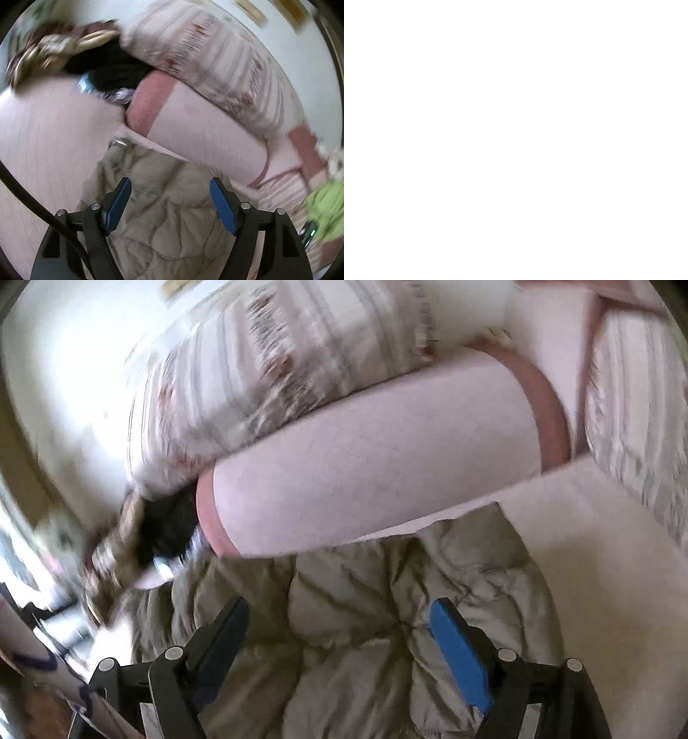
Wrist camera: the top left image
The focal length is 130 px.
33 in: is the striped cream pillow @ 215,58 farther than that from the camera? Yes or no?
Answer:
no
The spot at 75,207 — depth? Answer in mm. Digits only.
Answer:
197
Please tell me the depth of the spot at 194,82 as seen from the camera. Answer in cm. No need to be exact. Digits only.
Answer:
44
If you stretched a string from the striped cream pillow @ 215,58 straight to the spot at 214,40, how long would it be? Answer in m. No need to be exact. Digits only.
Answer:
0.09
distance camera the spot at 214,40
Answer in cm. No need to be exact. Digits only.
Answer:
35
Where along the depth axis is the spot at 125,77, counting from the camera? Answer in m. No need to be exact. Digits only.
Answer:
0.44
